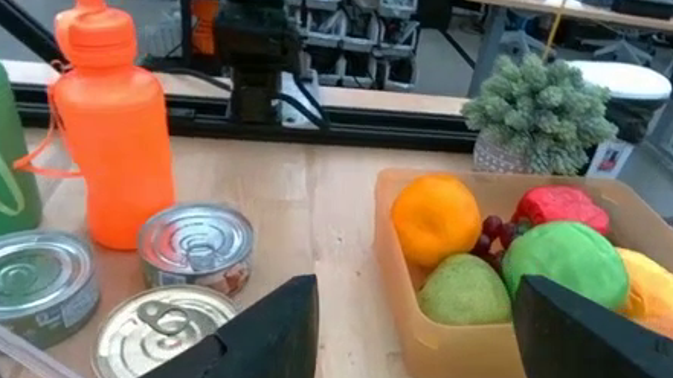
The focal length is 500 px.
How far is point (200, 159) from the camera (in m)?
0.540
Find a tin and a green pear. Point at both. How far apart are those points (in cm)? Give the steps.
Tin: at (20, 279), depth ≈ 32.3 cm
Green pear: at (464, 299), depth ≈ 31.9 cm
Offset across the image ≈ 29.0 cm
Depth offset = 32.3 - 31.9 = 0.4 cm
Straight-line distance = √(offset across the image² + depth offset²) = √(29.0² + 0.4²) = 29.0 cm
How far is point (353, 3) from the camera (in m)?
2.119
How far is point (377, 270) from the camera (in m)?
0.430
